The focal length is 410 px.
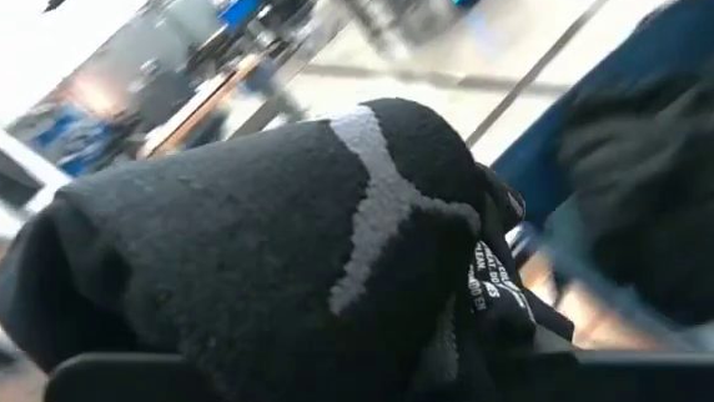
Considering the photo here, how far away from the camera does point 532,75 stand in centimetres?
212.3

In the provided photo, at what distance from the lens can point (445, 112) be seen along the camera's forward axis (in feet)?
7.940

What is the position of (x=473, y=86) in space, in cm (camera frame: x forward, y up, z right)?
(240.9, 68.5, 70.0)

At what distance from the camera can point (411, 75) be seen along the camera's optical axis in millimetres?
3056

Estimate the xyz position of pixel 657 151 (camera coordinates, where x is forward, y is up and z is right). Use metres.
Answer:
(0.261, 0.032, 0.197)

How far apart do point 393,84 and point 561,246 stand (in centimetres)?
295.9

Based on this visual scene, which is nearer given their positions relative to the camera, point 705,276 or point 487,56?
point 705,276

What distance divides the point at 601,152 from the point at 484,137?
1824 mm

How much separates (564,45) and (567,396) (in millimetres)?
2496

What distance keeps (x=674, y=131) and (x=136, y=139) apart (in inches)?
130.18

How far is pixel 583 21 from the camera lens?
7.051ft

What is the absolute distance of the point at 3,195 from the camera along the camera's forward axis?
2.577 metres

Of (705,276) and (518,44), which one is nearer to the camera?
(705,276)

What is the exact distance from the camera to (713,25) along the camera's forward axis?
0.351m

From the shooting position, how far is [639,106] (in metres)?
0.323

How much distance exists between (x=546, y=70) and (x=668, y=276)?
210.5cm

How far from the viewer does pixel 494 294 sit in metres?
0.076

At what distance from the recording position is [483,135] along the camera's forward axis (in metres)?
2.048

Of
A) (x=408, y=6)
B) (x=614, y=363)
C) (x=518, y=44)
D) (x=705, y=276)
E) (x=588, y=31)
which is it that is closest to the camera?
(x=614, y=363)

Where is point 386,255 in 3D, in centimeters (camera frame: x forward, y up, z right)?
(6.6, -0.9, 0.5)

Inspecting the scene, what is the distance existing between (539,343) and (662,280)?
0.921 feet

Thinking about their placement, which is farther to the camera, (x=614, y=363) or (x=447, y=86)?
(x=447, y=86)

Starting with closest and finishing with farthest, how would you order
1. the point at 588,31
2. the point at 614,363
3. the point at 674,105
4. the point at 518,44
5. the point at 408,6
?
the point at 614,363
the point at 674,105
the point at 588,31
the point at 518,44
the point at 408,6
